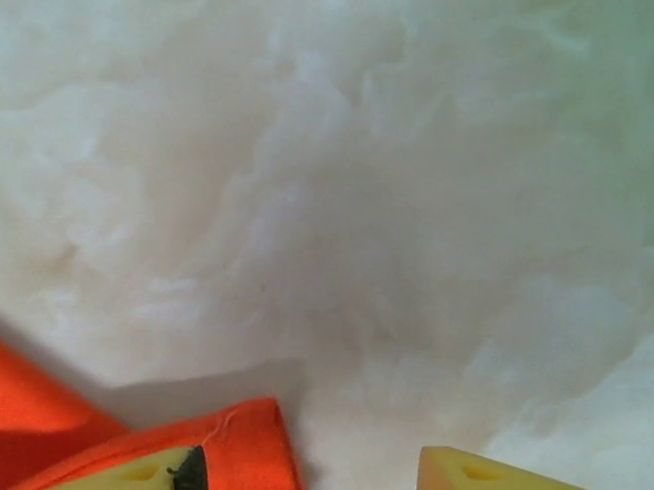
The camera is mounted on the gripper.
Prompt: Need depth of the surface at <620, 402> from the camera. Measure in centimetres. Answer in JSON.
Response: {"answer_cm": 12.5}

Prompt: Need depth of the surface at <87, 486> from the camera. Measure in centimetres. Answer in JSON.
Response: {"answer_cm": 7.2}

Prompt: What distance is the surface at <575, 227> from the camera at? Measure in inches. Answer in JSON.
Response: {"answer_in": 5.2}

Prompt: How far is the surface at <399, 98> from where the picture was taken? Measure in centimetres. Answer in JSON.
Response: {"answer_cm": 13.8}

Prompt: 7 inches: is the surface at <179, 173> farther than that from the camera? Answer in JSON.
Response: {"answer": false}

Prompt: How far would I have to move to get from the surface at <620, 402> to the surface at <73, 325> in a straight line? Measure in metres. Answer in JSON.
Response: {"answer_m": 0.142}

